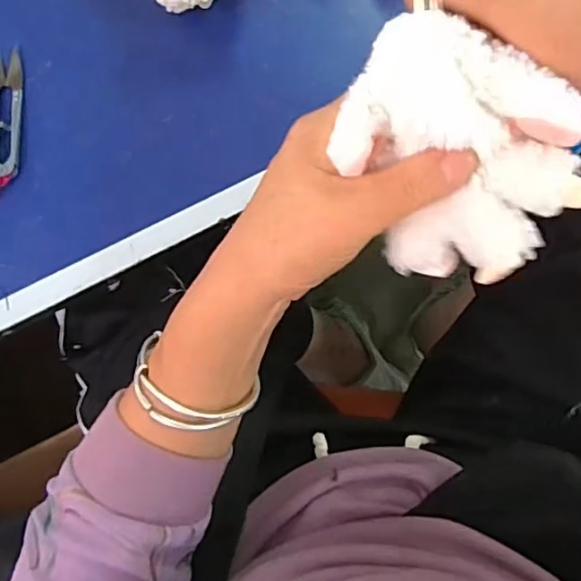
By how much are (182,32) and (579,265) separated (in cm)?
36.5

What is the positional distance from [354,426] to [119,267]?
9.47 inches

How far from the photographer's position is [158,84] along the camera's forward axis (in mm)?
400

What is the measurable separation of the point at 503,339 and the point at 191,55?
34.7cm

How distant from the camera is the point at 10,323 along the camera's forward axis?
373 millimetres

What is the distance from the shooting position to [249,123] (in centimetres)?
38.8

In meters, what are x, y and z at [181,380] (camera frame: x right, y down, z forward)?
(-0.055, 0.043, 0.291)

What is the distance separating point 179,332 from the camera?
0.952ft

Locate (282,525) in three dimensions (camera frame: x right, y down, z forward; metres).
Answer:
(-0.006, 0.149, 0.394)

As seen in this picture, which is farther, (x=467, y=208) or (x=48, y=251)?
(x=48, y=251)

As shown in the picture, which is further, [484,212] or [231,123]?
[231,123]

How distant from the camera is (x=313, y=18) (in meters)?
0.395

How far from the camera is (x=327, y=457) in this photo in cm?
42.3

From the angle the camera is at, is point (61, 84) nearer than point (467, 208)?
No

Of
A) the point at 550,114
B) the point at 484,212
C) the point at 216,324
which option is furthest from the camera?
the point at 216,324

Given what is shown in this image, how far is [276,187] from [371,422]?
11.96 inches

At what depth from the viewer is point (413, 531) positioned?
14.13 inches

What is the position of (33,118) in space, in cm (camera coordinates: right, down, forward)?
(-18.7, -12.6, 39.5)

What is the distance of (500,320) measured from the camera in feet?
1.640

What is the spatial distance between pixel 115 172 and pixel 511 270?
0.267 m

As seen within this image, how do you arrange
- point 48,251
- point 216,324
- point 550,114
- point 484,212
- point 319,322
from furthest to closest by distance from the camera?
point 319,322
point 48,251
point 216,324
point 484,212
point 550,114

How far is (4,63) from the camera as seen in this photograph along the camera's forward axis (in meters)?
0.402

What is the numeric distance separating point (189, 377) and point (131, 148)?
18.7cm
